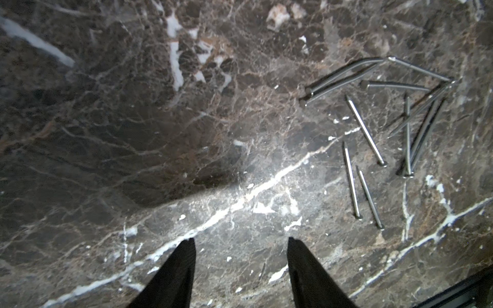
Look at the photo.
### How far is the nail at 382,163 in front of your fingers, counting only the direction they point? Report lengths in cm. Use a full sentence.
To be level with the nail at 382,163, the gripper must still advance 7.3 cm.

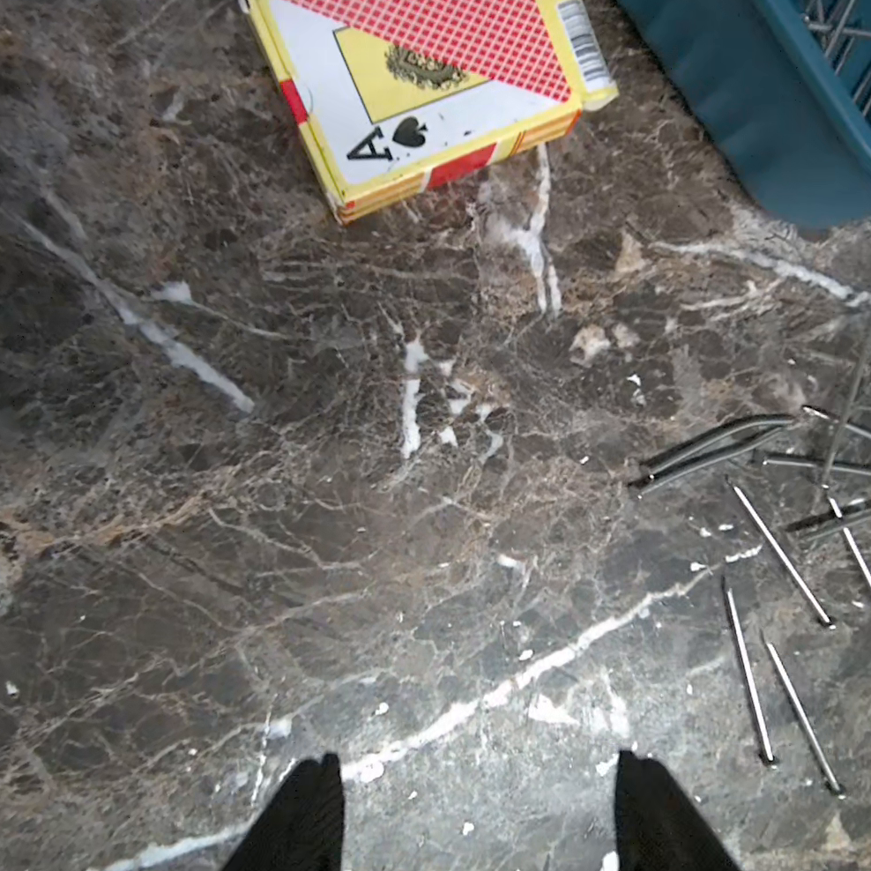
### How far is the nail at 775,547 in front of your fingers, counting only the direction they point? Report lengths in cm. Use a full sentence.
To be level with the nail at 775,547, the gripper must still advance 13.9 cm.

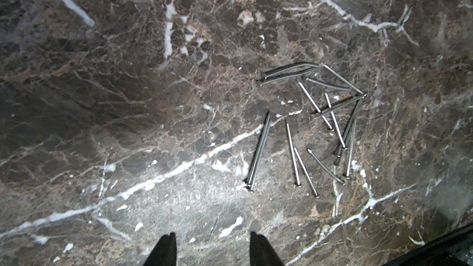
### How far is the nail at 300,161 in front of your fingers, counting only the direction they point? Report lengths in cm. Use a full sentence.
To be level with the nail at 300,161, the gripper must still advance 12.2 cm.

